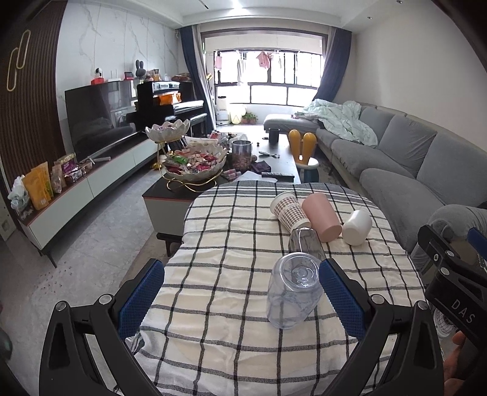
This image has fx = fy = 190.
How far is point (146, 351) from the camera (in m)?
0.19
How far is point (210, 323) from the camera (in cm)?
24.9
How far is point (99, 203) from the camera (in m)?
1.43
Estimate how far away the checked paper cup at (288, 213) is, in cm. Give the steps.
Actual span ≈ 5.9 cm
Edges: (278, 219), (301, 207)
Span in pixels = √((301 - 278)² + (219 - 207)²) = 26 px
Distance = focal length · actual span / span in pixels = 190 · 5.9 / 26 = 43.1 cm
